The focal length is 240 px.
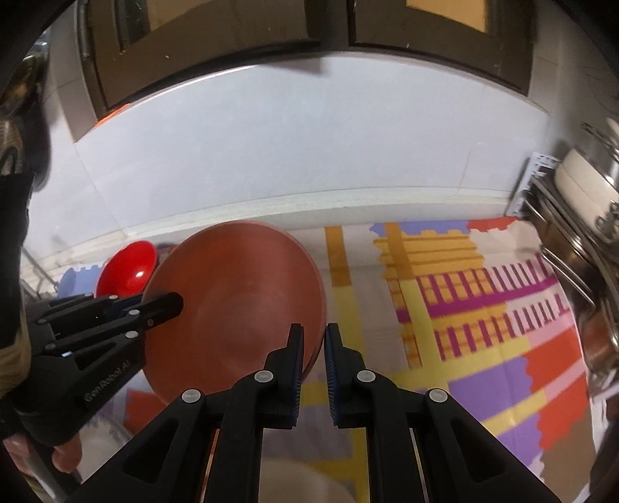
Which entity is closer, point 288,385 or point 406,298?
point 288,385

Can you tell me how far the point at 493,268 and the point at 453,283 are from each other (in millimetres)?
90

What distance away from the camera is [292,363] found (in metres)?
0.089

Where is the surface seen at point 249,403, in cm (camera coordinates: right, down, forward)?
(-2.0, 4.2, 6.3)

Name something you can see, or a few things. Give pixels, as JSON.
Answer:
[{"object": "black glove", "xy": [38, 406]}]

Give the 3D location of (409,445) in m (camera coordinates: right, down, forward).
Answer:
(0.025, 0.047, 0.046)

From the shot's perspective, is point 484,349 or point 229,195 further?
point 229,195

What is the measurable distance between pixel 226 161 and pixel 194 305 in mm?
196

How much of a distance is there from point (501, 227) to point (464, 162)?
0.490ft

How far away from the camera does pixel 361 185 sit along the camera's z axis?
31.7 cm

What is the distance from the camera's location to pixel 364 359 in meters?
0.235

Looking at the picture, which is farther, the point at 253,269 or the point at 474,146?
the point at 474,146

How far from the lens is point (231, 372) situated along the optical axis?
15.1 centimetres

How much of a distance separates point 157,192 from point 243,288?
0.793ft

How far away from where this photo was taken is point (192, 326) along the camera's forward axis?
0.514ft

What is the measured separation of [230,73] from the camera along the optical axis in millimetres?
180

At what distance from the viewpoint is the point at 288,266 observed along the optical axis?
0.504 feet

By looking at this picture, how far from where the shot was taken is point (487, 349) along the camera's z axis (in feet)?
0.723
